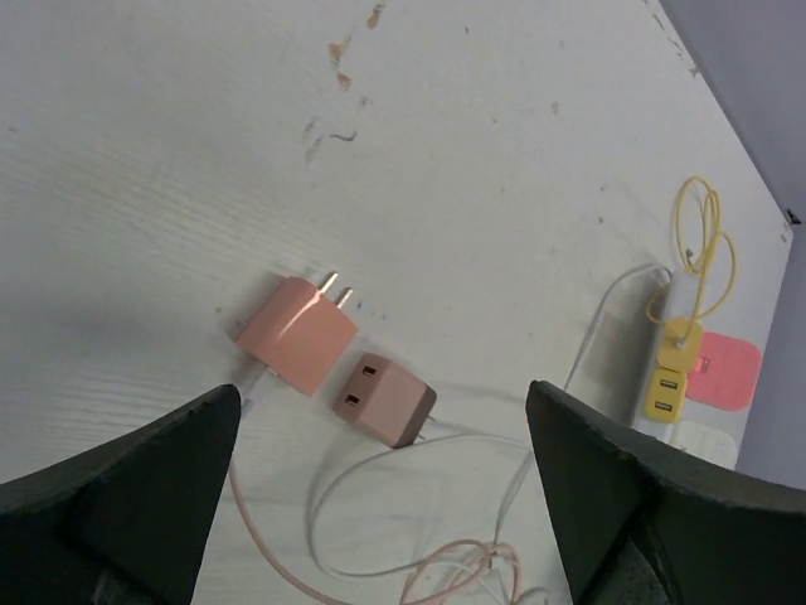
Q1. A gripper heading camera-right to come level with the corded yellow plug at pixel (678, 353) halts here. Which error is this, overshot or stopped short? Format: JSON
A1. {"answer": "stopped short"}

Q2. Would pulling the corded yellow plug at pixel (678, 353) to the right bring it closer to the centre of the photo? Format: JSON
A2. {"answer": "no"}

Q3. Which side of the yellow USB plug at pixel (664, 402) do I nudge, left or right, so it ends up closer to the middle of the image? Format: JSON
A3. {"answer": "right"}

